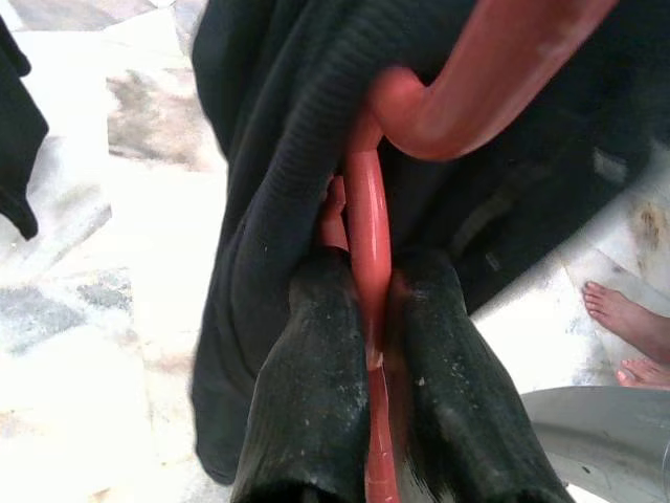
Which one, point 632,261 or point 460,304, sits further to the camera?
point 632,261

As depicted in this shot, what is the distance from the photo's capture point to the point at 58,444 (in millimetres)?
619

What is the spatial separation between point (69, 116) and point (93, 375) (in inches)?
21.32

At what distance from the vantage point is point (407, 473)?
6.2cm

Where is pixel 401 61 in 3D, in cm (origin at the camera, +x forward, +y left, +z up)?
(6.4, -1.0, 3.0)

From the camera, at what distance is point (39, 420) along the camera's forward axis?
0.63 m

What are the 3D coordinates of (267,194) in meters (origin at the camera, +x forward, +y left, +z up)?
(0.087, 0.014, 0.012)

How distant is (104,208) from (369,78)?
85.2 centimetres

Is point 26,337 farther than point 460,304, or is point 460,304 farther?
point 26,337

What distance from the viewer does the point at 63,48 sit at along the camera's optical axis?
0.93m

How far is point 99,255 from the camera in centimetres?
75.0

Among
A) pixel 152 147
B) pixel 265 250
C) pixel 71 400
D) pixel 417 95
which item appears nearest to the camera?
pixel 417 95

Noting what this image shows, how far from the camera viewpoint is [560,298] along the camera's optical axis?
0.91 m

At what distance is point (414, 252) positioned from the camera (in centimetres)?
8.6

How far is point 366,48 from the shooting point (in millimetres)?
64

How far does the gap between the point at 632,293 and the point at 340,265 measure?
110.3cm

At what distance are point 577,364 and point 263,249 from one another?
950 millimetres

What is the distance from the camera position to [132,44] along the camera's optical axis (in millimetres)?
969

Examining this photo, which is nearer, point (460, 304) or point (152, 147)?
point (460, 304)

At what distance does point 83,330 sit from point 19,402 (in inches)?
5.13

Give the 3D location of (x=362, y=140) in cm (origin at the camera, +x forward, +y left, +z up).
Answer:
(7.7, -0.5, 2.1)

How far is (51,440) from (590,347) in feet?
3.28

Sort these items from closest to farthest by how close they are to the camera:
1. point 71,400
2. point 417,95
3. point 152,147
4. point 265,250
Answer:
1. point 417,95
2. point 265,250
3. point 71,400
4. point 152,147
